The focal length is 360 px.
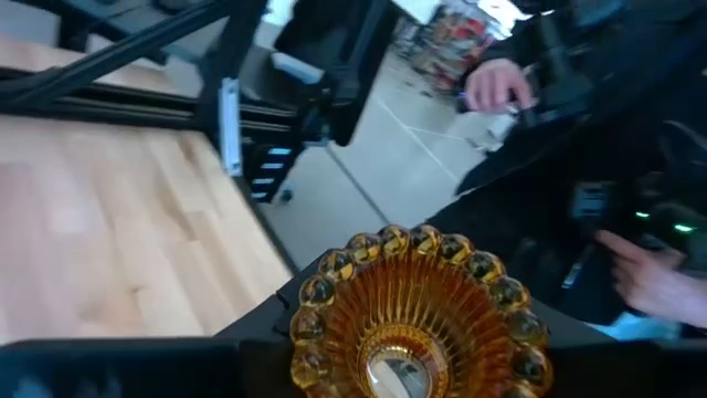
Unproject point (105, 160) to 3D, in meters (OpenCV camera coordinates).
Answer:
(-0.338, -0.056, 0.477)

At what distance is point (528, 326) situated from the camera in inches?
2.41

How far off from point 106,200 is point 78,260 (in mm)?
94

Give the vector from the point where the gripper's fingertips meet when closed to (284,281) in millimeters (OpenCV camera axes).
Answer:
(-106, 86, 369)

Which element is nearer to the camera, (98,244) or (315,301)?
(315,301)

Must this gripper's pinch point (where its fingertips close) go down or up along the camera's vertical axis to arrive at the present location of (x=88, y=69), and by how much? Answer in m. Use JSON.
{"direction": "up", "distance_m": 0.195}

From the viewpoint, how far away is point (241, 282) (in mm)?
443

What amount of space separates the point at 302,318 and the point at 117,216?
0.454 meters

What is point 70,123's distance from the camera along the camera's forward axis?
495mm

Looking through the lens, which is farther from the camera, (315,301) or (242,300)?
(242,300)

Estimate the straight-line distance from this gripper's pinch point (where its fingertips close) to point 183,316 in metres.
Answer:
0.343

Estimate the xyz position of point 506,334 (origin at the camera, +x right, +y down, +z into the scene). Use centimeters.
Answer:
(2.7, 2.4, 6.4)

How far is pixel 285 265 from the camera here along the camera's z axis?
500 mm

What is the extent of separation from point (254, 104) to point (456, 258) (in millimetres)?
716

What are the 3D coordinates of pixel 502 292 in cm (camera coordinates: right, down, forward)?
(3.0, 1.8, 7.3)

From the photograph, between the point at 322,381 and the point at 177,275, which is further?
the point at 177,275

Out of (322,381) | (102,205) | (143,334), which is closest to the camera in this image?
(322,381)

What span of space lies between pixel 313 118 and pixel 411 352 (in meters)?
0.784

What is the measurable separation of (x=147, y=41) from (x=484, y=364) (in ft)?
1.873

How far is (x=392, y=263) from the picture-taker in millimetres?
78

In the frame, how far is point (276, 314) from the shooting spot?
66 mm

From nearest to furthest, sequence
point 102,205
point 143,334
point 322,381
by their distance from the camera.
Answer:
point 322,381, point 143,334, point 102,205

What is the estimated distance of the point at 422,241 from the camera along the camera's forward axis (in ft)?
0.254

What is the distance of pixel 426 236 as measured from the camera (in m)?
0.078

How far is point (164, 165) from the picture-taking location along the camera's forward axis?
0.528 meters

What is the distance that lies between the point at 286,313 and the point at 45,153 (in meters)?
0.532

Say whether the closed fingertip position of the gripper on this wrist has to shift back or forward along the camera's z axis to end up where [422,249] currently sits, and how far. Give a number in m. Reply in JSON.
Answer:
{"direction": "back", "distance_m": 0.032}
